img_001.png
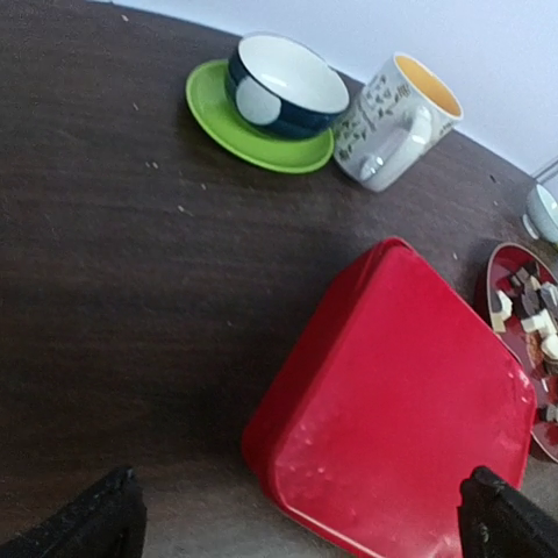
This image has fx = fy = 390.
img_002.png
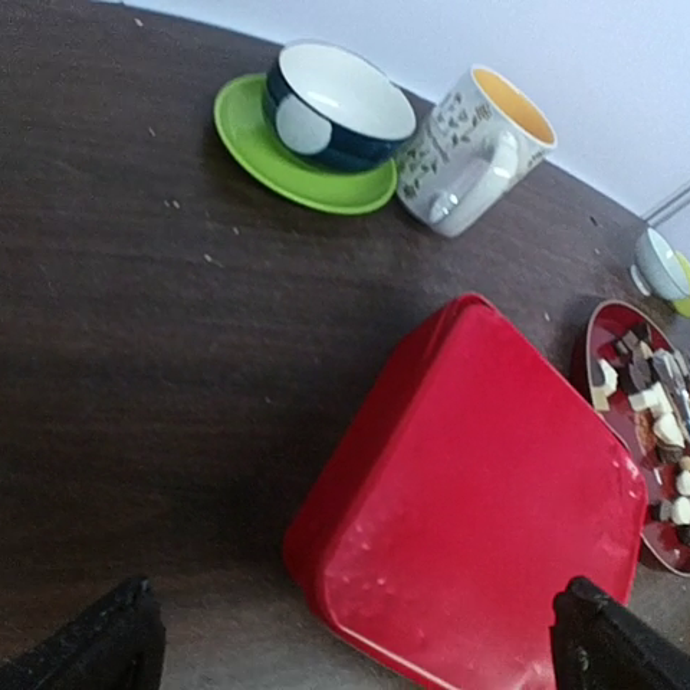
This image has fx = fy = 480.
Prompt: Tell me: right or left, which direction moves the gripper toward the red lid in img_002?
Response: Right

